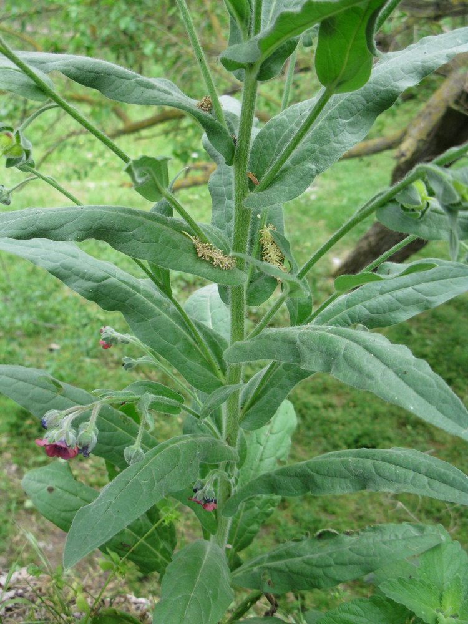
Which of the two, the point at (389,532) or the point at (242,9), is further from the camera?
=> the point at (389,532)
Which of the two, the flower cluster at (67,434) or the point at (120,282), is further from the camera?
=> the point at (120,282)
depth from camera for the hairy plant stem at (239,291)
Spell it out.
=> twenty-eight centimetres
